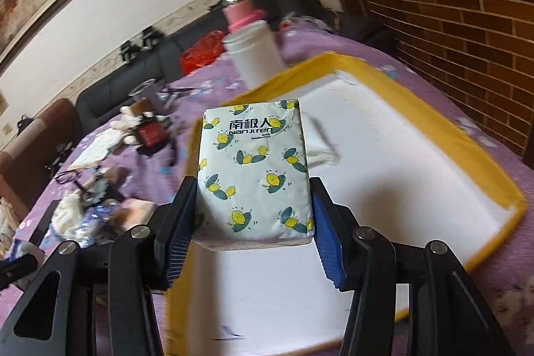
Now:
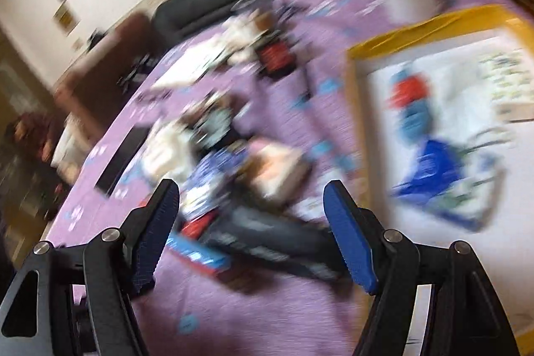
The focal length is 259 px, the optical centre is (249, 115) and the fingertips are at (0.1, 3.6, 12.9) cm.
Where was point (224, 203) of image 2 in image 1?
[99, 241]
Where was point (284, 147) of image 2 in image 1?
[148, 202]
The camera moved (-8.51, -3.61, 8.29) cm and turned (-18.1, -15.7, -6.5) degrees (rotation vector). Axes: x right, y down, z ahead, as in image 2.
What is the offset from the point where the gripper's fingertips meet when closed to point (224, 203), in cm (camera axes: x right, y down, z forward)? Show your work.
In image 1: (99, 241)
Lens distortion: too large to triangulate
Depth by eye ≈ 21.0 cm
Right of the camera ≈ -2.2 cm
Down from the camera ≈ 7.5 cm
From the fingertips = (right, down, depth) − fingertips = (-2.2, 7.5, 21.0) − (0.1, 3.6, 12.9) = (-2.3, 3.9, 8.1) cm
Between the fingers? no
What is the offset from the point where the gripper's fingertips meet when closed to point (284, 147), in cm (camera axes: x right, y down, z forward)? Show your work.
In image 1: (148, 202)
Lens distortion: too large to triangulate
Depth by eye ≈ 25.4 cm
Right of the camera ≈ 3.4 cm
Down from the camera ≈ 3.3 cm
From the fingertips = (right, down, depth) − fingertips = (3.4, 3.3, 25.4) − (0.1, 3.6, 12.9) = (3.3, -0.3, 12.5) cm
Between the fingers? no
